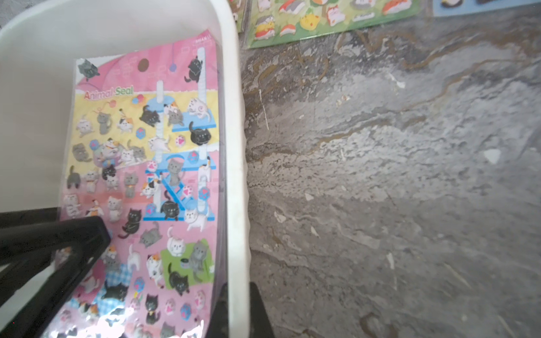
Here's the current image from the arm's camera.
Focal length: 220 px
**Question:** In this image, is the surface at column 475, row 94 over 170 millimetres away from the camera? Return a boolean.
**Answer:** false

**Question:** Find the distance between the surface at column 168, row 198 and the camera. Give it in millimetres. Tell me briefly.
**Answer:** 111 millimetres, roughly.

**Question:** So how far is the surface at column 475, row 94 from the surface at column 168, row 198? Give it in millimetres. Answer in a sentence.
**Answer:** It's about 153 millimetres.

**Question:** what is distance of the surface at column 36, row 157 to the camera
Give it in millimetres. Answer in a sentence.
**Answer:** It's 124 millimetres away.

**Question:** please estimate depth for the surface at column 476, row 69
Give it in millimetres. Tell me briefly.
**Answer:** Depth: 114 millimetres.

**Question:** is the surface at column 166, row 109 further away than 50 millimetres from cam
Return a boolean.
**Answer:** true

